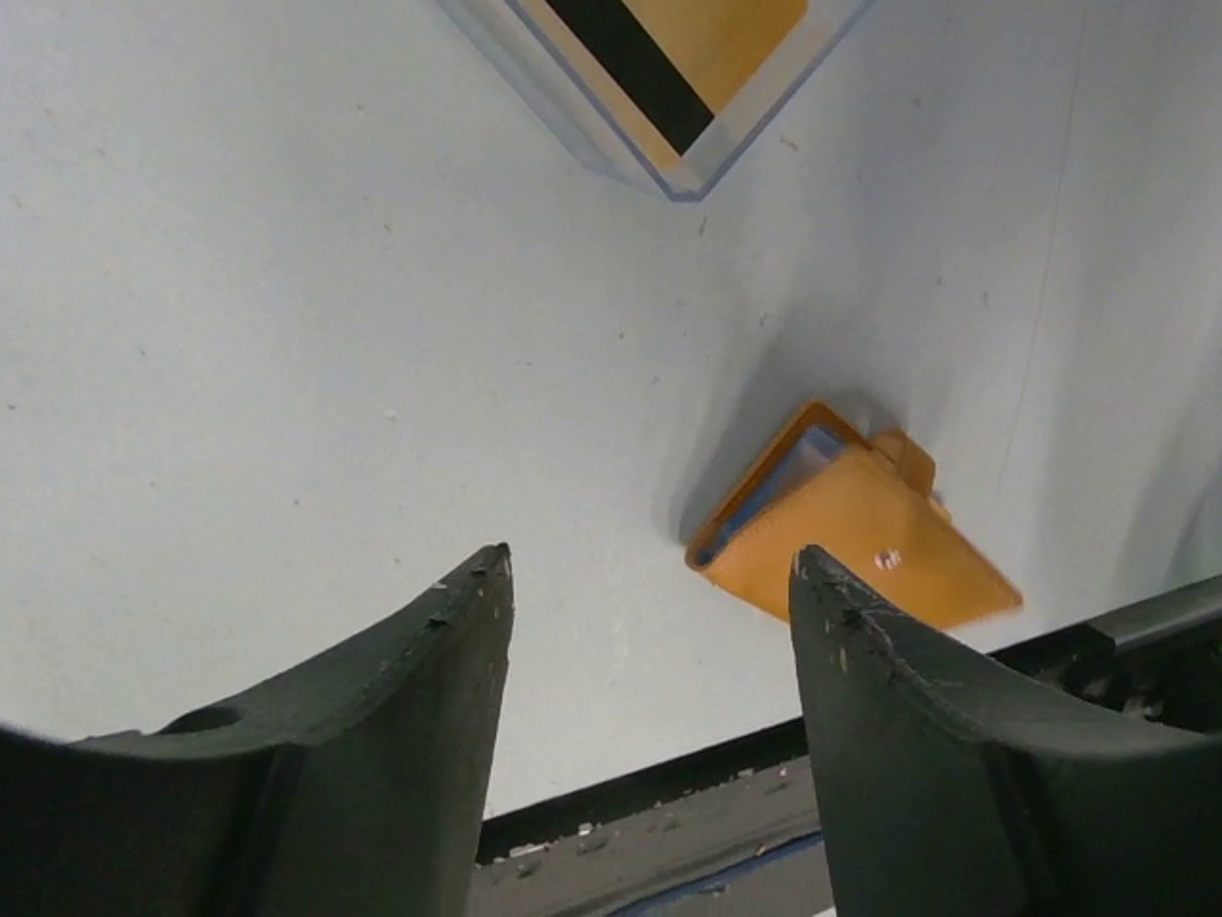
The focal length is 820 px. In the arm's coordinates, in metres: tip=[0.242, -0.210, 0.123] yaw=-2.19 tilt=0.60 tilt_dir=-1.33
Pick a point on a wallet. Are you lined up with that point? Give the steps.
Wallet: pixel (833, 491)
Where the gripper would land if it went straight down: (491, 375)
Gap right in the picture ~ 0.103 m
Gap up in the picture ~ -0.045 m
Picture right, in the arm's axes = (cos(yaw), sin(yaw)) = (cos(-2.19), sin(-2.19)) = (-0.580, -0.814)
Picture up, in the arm's axes = (-sin(yaw), cos(yaw)) = (0.814, -0.580)
Move = gap right * picture right + gap up * picture up = 0.103 * (-0.580, -0.814) + (-0.045) * (0.814, -0.580) = (-0.096, -0.058) m
Goal = tip + move = (0.242, -0.210) + (-0.096, -0.058) = (0.146, -0.268) m
Length of the move = sqrt((-0.096)**2 + (-0.058)**2) = 0.112 m
Lined up (within 0.02 m)? 0.112 >= 0.02, so no
